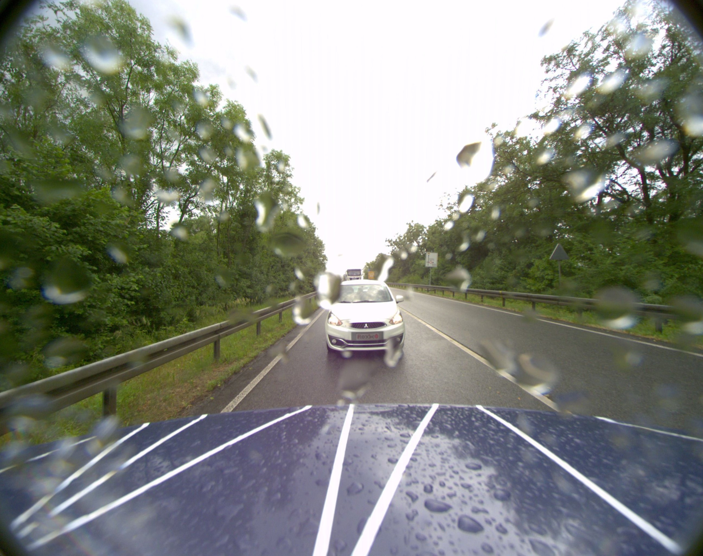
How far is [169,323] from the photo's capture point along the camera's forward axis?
24.6 feet

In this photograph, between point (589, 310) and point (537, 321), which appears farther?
point (537, 321)

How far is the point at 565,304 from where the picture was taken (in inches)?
325

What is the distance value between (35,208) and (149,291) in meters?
2.76

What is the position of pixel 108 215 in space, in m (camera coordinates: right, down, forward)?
(-5.95, -1.57, 6.01)

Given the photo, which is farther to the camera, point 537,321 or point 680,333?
point 537,321

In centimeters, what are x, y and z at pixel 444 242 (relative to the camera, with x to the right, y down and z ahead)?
(1062, -446, 2876)

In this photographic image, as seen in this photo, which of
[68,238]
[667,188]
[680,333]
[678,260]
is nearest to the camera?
[68,238]

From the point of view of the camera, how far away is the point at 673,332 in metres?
5.85

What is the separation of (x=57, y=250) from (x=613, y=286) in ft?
52.2

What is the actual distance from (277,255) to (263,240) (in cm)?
373

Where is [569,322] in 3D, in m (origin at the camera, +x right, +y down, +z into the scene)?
(6.96, 1.33, 7.95)

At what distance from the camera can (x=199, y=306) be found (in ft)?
30.5

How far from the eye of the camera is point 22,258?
429cm

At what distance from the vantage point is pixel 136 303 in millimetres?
6868

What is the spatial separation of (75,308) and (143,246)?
309 centimetres

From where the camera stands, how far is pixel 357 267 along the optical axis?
40.4 metres

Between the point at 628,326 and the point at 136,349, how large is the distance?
1371 cm

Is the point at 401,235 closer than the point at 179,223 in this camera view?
No

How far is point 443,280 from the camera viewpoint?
2816cm

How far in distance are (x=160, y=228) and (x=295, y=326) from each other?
556cm

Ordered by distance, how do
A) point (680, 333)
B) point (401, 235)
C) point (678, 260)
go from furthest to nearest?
point (401, 235) > point (678, 260) > point (680, 333)

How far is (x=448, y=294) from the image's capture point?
817 inches
